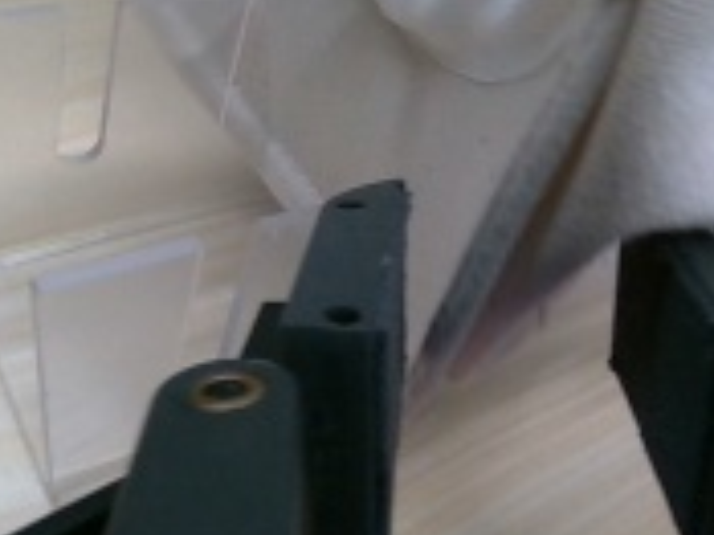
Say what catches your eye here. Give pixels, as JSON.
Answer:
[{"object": "clear plastic stand", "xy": [79, 234]}]

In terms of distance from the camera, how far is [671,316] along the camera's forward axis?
89mm

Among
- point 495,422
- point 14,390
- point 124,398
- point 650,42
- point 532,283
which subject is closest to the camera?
point 650,42

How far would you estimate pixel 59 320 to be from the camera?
0.462 feet

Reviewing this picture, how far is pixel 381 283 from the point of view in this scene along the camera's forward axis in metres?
0.090

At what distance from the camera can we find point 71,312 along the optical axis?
0.462ft

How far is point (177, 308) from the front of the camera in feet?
0.501

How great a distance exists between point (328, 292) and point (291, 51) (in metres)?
0.115

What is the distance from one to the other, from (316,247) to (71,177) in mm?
126

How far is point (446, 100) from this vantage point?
0.482 feet

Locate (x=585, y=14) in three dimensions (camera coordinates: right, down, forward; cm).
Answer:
(2.2, -2.5, 8.4)

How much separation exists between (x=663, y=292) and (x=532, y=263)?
16 millimetres

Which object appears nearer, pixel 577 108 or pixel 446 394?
pixel 577 108

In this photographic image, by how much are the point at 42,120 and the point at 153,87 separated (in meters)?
0.023

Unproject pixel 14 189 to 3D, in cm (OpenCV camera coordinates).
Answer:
(-7.4, -1.7, 20.4)

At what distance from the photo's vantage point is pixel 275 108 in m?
0.205

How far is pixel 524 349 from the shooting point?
0.234m

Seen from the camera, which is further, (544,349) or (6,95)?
(544,349)
